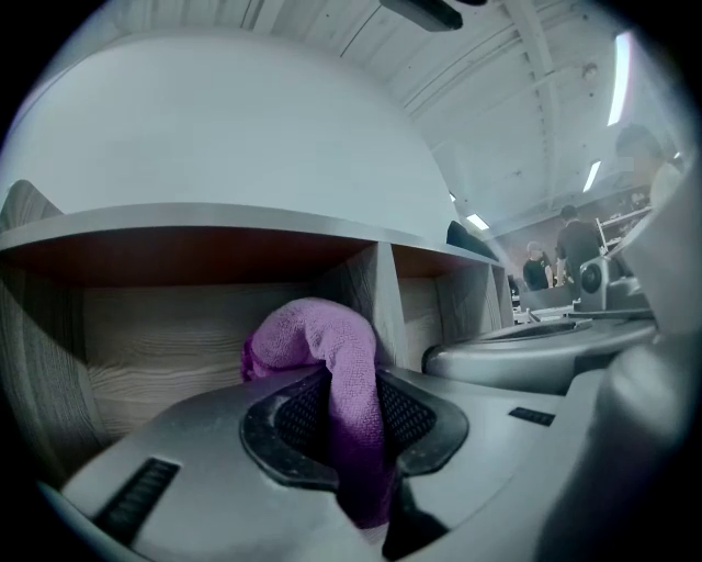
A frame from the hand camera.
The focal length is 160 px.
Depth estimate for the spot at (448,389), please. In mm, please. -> 63mm
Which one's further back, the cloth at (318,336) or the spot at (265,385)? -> the cloth at (318,336)
